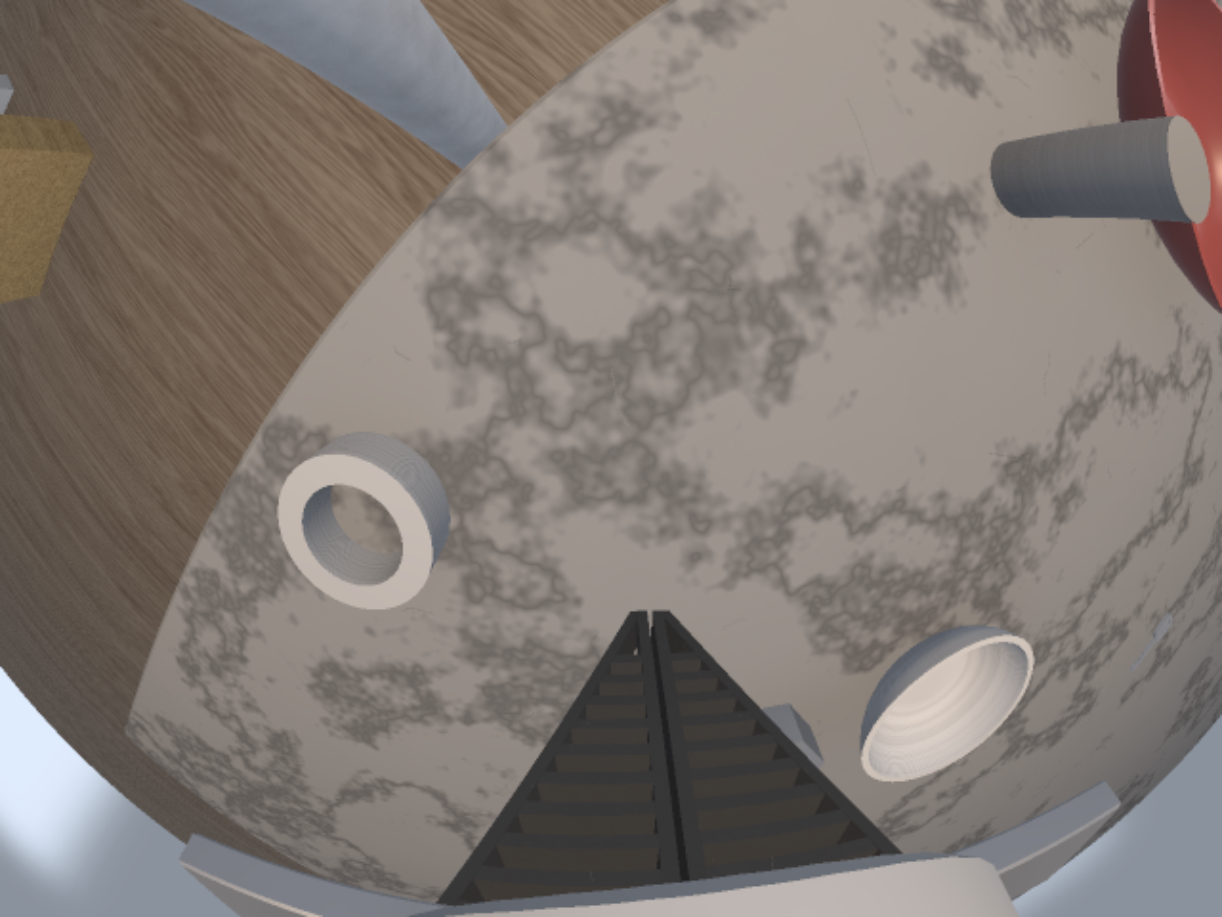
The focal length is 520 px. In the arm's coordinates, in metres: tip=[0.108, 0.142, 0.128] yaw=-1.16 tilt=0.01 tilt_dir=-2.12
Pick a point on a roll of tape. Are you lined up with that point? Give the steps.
Roll of tape: at (340, 553)
Spot straight below the gripper: (637, 534)
Error right in the picture ≈ -0.092 m
Error up in the picture ≈ -0.003 m
Picture right, in the arm's axes = (cos(yaw), sin(yaw)) = (cos(-1.16), sin(-1.16)) = (0.399, -0.917)
Picture up, in the arm's axes = (-sin(yaw), cos(yaw)) = (0.917, 0.399)
Move = error right × picture right + error up × picture up = -0.092 × (0.399, -0.917) + (-0.003) × (0.917, 0.399) = (-0.039, 0.083) m
Target = tip + move = (0.108, 0.142) + (-0.039, 0.083) = (0.069, 0.225) m
Length of the move = √((-0.039)² + 0.083²) = 0.092 m
Lined up (within 0.02 m)? 0.092 ≥ 0.02, so no
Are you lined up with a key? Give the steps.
Key: at (1156, 635)
Spot straight below the gripper: (637, 534)
Error right in the picture ≈ 0.353 m
Error up in the picture ≈ -0.108 m
Picture right, in the arm's axes = (cos(yaw), sin(yaw)) = (cos(-1.16), sin(-1.16)) = (0.399, -0.917)
Picture up, in the arm's axes = (-sin(yaw), cos(yaw)) = (0.917, 0.399)
Move = error right × picture right + error up × picture up = 0.353 × (0.399, -0.917) + (-0.108) × (0.917, 0.399) = (0.042, -0.367) m
Target = tip + move = (0.108, 0.142) + (0.042, -0.367) = (0.150, -0.225) m
Length of the move = √(0.042² + (-0.367)²) = 0.369 m
Lined up (within 0.02 m)? 0.369 ≥ 0.02, so no
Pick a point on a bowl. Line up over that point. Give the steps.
Bowl: at (942, 700)
Spot straight below the gripper: (637, 534)
Error right in the picture ≈ 0.139 m
Error up in the picture ≈ -0.092 m
Picture right, in the arm's axes = (cos(yaw), sin(yaw)) = (cos(-1.16), sin(-1.16)) = (0.399, -0.917)
Picture up, in the arm's axes = (-sin(yaw), cos(yaw)) = (0.917, 0.399)
Move = error right × picture right + error up × picture up = 0.139 × (0.399, -0.917) + (-0.092) × (0.917, 0.399) = (-0.029, -0.164) m
Target = tip + move = (0.108, 0.142) + (-0.029, -0.164) = (0.079, -0.022) m
Length of the move = √((-0.029)² + (-0.164)²) = 0.167 m
Lined up to begin with (within 0.02 m)? 0.167 ≥ 0.02, so no
